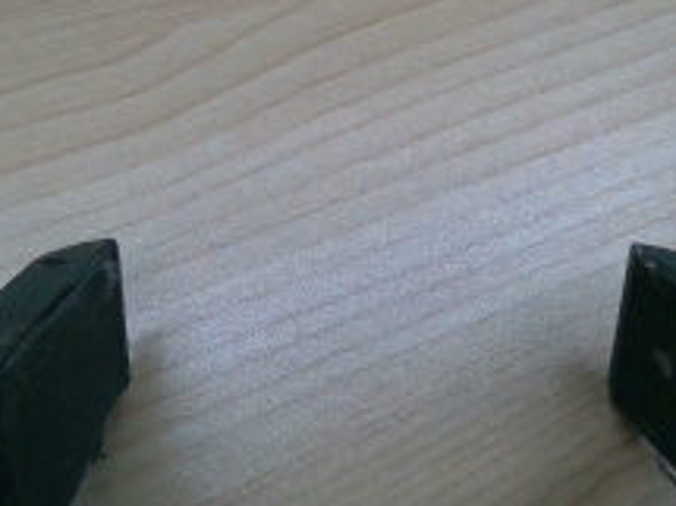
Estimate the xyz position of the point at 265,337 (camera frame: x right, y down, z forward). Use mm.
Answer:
(-12, 14, 114)

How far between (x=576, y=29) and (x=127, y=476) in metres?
0.125

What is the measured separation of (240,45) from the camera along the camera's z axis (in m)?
0.141

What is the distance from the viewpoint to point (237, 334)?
11.4 centimetres

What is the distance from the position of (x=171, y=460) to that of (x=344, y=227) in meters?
0.049

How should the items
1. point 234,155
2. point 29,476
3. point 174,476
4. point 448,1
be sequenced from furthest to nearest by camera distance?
1. point 448,1
2. point 234,155
3. point 174,476
4. point 29,476

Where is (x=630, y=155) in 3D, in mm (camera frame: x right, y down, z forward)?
(56, -19, 134)

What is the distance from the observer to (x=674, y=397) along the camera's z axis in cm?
8.4

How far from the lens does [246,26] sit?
0.470 ft

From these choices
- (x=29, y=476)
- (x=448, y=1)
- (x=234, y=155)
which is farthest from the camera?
(x=448, y=1)

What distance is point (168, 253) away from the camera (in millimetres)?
120

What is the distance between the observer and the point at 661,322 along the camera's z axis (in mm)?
86

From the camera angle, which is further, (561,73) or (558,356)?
(561,73)

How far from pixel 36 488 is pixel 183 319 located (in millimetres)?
49

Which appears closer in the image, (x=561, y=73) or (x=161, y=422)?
(x=161, y=422)

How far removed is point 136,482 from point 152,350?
21 mm

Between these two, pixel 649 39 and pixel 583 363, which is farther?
pixel 649 39

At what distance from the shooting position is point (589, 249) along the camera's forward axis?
12.5cm

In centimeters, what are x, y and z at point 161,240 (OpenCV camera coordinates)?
(-3.2, -0.2, 12.1)

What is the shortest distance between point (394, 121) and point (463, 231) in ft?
0.087

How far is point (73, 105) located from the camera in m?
0.132

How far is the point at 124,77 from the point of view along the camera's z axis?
0.446ft

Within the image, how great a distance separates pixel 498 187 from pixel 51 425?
0.295ft
